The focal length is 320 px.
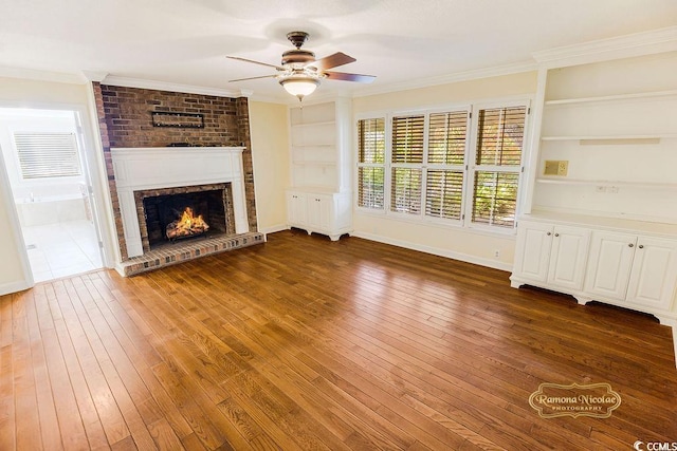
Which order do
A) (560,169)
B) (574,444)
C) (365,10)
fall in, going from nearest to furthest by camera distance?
(574,444)
(365,10)
(560,169)

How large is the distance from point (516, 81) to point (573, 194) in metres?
1.50

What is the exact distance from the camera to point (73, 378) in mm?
2404

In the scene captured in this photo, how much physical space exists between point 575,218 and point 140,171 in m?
5.57

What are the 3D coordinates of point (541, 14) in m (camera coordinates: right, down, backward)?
(1.49, -1.55, -2.35)

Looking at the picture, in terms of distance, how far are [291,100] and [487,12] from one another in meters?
4.35

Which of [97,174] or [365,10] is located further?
[97,174]

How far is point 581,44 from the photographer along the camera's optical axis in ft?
10.0

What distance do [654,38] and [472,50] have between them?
1.48m

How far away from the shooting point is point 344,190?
5844mm

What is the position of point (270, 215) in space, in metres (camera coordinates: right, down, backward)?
(-1.35, -0.19, -6.35)

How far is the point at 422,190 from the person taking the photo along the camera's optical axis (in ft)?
16.4

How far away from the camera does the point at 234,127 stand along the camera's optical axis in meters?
5.67

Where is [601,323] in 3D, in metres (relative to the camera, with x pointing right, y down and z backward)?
(2.50, 0.94, -3.05)

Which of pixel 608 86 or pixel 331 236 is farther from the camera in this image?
pixel 331 236

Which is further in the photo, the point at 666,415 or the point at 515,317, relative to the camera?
the point at 515,317

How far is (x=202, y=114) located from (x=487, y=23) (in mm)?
4315

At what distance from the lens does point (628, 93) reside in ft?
10.7

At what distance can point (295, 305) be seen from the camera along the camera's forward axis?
345 cm

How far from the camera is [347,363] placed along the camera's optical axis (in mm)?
2523

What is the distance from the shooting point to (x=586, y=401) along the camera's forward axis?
212 centimetres

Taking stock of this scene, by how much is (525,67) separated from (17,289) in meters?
6.61

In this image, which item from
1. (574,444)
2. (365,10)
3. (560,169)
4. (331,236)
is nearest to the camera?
(574,444)
